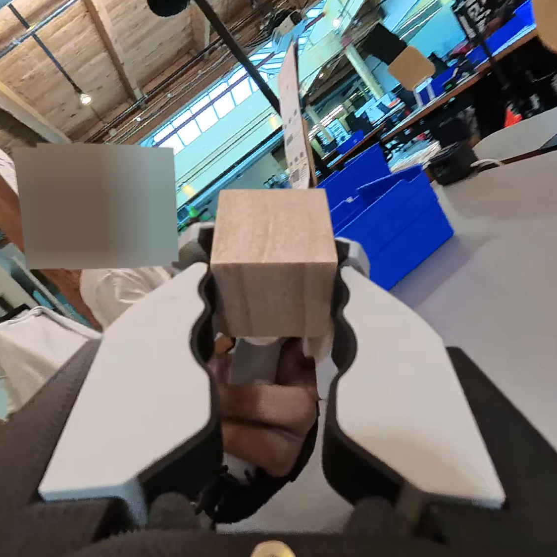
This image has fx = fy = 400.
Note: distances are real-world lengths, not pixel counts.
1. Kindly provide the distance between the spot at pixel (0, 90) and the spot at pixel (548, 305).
4712mm or so.
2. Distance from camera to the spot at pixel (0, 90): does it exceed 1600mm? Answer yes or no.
yes
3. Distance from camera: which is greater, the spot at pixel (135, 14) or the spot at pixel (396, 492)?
The farther one is the spot at pixel (135, 14).
